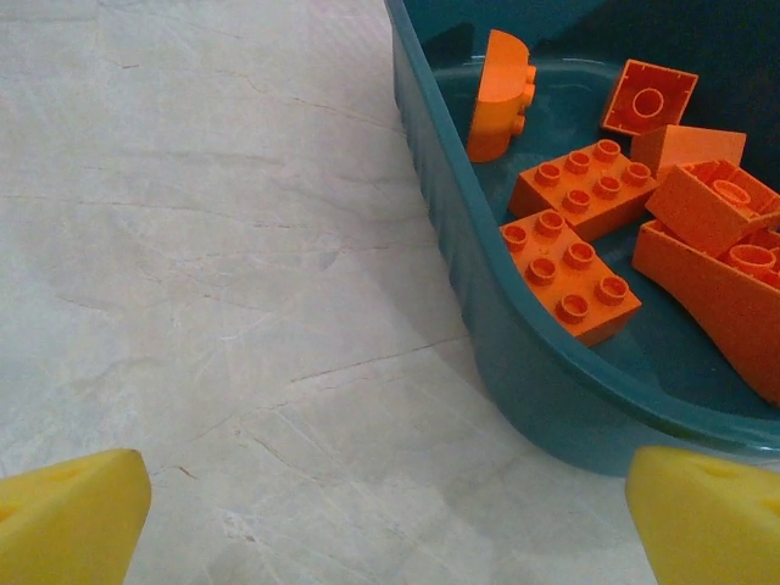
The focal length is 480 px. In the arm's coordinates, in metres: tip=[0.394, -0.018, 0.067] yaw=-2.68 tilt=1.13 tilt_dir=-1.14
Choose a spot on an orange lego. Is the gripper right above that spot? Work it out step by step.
Orange lego: at (591, 301)
Where the gripper would land: (375, 531)
Offset right in the picture ~ 0.068 m
Offset up in the picture ~ 0.062 m
Picture right, in the arm's axes = (cos(yaw), sin(yaw)) = (cos(-2.68), sin(-2.68)) = (-0.895, -0.445)
Picture up, in the arm's axes = (-sin(yaw), cos(yaw)) = (0.445, -0.895)
Move = offset right * picture right + offset up * picture up = 0.068 * (-0.895, -0.445) + 0.062 * (0.445, -0.895) = (-0.033, -0.086) m
Target = tip + move = (0.394, -0.018) + (-0.033, -0.086) = (0.361, -0.104) m
Length of the move = sqrt((-0.033)**2 + (-0.086)**2) = 0.092 m
Lined up (within 0.02 m)? 0.092 >= 0.02, so no
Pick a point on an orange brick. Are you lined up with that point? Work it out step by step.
Orange brick: at (711, 204)
Where the gripper would land: (375, 531)
Offset right in the picture ~ 0.110 m
Offset up in the picture ~ 0.091 m
Picture right, in the arm's axes = (cos(yaw), sin(yaw)) = (cos(-2.68), sin(-2.68)) = (-0.895, -0.445)
Picture up, in the arm's axes = (-sin(yaw), cos(yaw)) = (0.445, -0.895)
Move = offset right * picture right + offset up * picture up = 0.110 * (-0.895, -0.445) + 0.091 * (0.445, -0.895) = (-0.058, -0.130) m
Target = tip + move = (0.394, -0.018) + (-0.058, -0.130) = (0.336, -0.148) m
Length of the move = sqrt((-0.058)**2 + (-0.130)**2) = 0.142 m
Lined up (within 0.02 m)? 0.142 >= 0.02, so no
